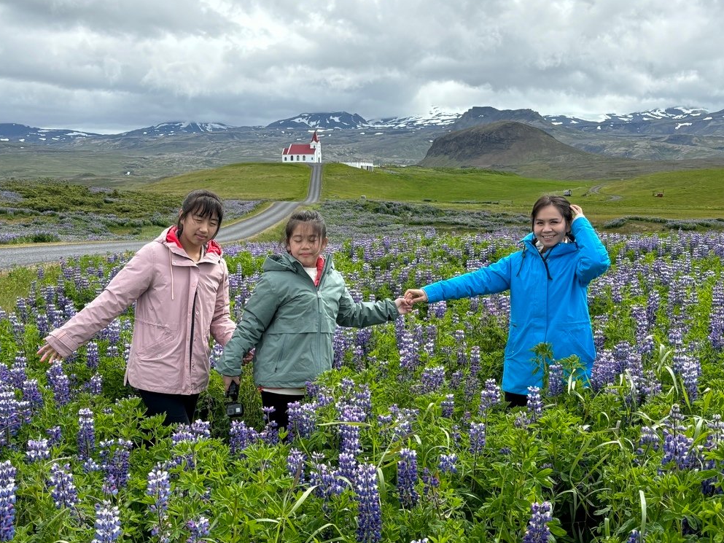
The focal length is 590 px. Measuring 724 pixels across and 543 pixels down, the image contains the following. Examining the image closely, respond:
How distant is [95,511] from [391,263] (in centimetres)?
1170

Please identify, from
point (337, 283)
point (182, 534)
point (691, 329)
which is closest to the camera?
point (182, 534)

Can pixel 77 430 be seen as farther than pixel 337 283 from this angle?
No

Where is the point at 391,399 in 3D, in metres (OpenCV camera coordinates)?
(0.27, 1.18, 5.52)

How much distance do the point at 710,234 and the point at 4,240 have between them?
29130 mm

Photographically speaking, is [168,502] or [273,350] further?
[273,350]

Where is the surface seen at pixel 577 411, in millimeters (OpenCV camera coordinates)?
(1807, 1176, 4993)

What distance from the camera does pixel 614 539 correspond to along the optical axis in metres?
3.09

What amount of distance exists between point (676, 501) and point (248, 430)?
2.98 metres

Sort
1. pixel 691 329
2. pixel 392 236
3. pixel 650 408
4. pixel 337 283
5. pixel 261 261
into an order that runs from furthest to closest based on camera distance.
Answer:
pixel 392 236
pixel 261 261
pixel 691 329
pixel 337 283
pixel 650 408

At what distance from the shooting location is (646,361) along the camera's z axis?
20.4 feet

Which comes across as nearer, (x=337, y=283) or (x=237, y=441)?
(x=237, y=441)

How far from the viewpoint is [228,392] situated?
17.6ft

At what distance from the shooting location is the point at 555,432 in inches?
157

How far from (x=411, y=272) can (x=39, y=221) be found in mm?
34887

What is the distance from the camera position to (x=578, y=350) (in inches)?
223

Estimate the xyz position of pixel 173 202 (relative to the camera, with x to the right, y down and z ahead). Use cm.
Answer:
(-1985, -731, 6281)

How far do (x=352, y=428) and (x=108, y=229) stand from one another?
38112 mm

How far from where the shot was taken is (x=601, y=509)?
361 cm

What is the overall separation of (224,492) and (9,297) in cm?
1057

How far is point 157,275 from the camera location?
524 centimetres

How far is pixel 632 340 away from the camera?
7330 millimetres

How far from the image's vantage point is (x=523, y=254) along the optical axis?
19.8 feet
